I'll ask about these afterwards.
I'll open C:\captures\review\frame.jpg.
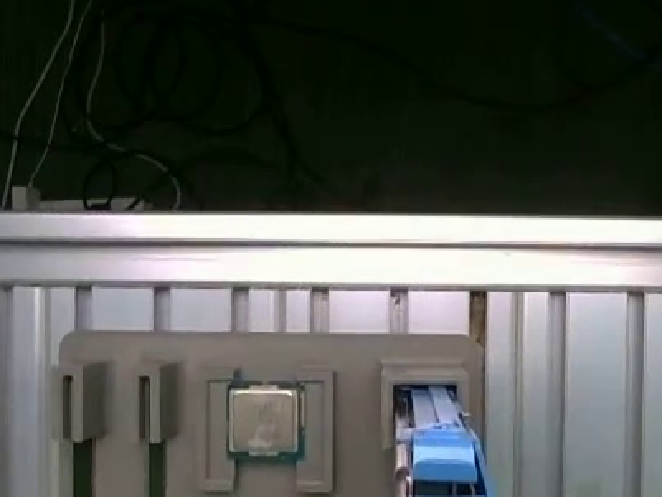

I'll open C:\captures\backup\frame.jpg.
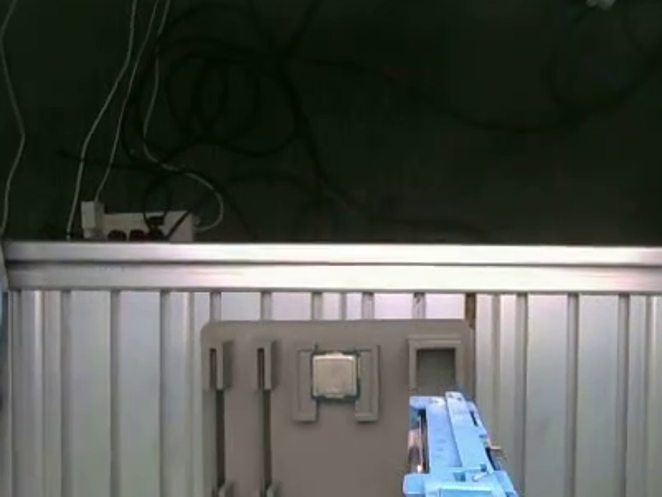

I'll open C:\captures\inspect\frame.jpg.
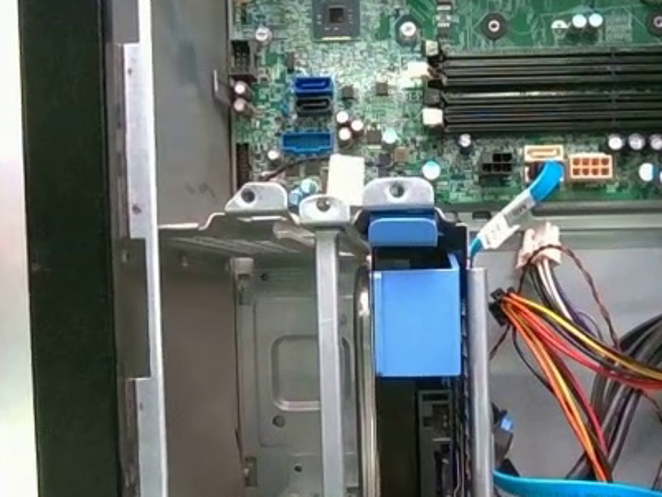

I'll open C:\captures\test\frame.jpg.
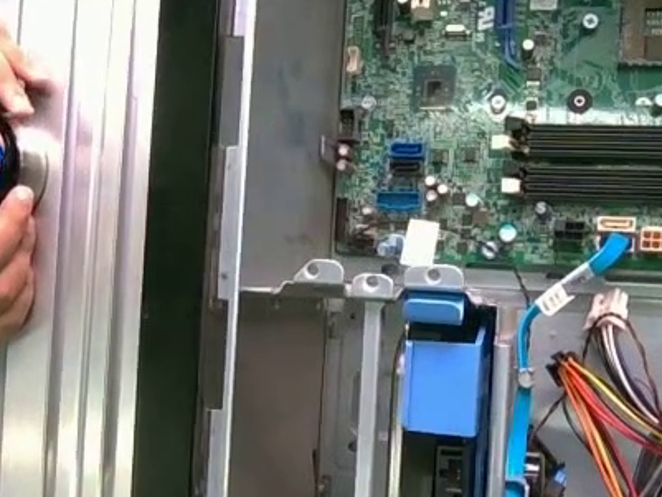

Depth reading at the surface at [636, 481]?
0.252 m
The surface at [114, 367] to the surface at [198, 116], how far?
0.252 m
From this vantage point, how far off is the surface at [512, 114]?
0.324 m
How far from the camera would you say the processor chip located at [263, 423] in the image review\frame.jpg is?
0.309 m
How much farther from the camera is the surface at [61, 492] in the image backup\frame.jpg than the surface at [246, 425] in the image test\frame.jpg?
0.276 m
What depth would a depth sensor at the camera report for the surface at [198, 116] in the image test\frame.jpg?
0.196 m
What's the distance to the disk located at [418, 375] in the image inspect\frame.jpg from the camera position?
0.159 m
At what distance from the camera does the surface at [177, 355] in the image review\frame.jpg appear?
0.325 m
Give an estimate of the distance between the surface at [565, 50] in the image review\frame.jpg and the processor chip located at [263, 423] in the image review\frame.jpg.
1.037 m
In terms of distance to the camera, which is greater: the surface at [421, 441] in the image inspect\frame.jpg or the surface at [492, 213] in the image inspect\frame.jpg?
the surface at [492, 213] in the image inspect\frame.jpg
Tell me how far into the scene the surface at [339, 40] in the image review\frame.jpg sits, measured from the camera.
1.188 m
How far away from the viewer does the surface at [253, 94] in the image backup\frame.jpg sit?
1.400 m
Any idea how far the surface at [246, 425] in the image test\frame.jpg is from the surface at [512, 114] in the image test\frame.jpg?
0.196 m
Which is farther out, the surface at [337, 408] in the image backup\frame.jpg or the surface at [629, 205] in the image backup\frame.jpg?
the surface at [629, 205] in the image backup\frame.jpg
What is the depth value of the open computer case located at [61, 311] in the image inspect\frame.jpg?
0.153 m
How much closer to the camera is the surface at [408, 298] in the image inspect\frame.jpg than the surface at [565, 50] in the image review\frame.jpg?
0.980 m
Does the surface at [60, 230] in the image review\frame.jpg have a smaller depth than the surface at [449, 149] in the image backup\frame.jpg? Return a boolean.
true
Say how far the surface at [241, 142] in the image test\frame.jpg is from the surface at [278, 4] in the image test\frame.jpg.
0.108 m
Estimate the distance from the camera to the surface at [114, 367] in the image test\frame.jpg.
0.404 m
